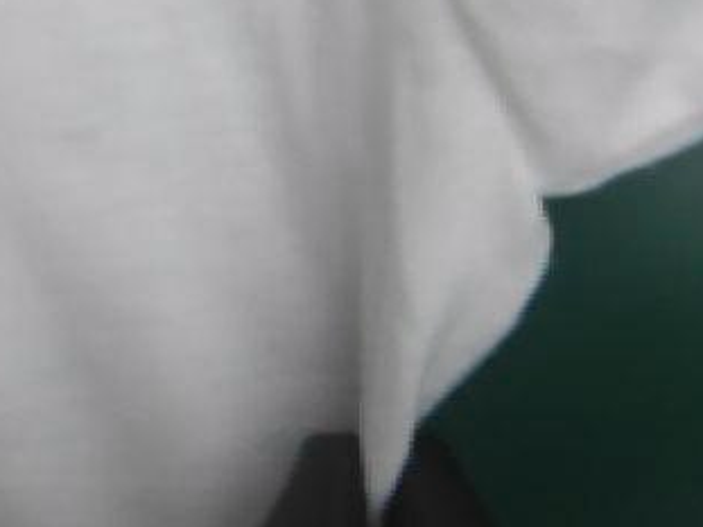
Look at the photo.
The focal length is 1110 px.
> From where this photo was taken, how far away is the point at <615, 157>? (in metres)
The point at <615, 157> sits about 0.109m away.
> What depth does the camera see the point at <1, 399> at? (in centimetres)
The camera is 12.5cm from the point at <1, 399>.
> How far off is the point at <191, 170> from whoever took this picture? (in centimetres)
Close to 11.6cm.
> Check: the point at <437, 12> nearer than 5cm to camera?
No
